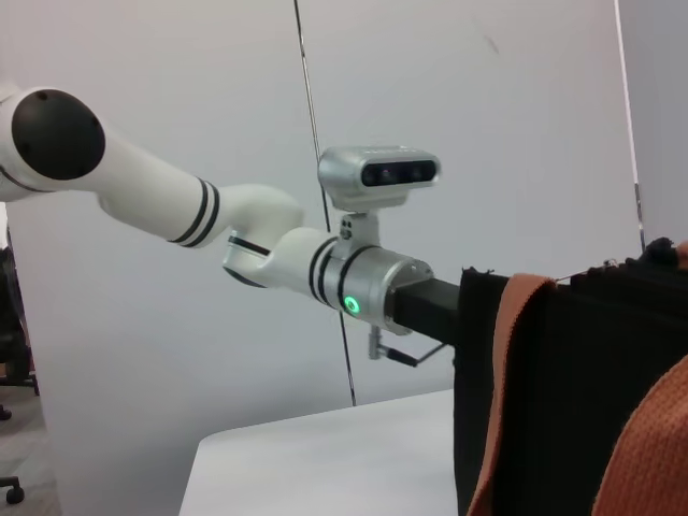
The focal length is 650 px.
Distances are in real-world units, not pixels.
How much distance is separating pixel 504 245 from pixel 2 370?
3.482 meters

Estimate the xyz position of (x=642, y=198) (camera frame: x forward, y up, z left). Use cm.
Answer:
(84.8, 7.9, -37.6)

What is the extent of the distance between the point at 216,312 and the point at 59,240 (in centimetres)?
20.4

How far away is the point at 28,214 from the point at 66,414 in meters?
0.247

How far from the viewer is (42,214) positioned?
782mm

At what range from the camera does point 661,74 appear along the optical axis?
77.7 centimetres

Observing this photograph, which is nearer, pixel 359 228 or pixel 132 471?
pixel 359 228

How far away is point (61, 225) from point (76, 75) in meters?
0.177

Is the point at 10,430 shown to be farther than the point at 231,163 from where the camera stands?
Yes

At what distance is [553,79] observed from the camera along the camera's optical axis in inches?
32.73

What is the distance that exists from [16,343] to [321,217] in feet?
10.332

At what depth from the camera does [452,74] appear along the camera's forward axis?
2.685 ft

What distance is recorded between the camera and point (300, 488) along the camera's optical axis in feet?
1.929

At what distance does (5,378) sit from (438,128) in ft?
11.424

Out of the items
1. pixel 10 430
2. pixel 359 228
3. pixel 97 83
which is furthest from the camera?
pixel 10 430

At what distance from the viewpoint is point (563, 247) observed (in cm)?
85.1

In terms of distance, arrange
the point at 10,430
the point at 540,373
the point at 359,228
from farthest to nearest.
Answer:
1. the point at 10,430
2. the point at 359,228
3. the point at 540,373

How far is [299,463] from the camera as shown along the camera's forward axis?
2.112 ft

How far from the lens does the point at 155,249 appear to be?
799 mm

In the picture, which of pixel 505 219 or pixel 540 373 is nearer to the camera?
pixel 540 373

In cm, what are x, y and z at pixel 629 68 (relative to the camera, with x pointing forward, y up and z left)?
(83.1, 24.2, -35.1)

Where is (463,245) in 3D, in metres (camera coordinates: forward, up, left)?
(0.839, 0.018, -0.145)

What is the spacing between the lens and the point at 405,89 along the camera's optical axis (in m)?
0.814
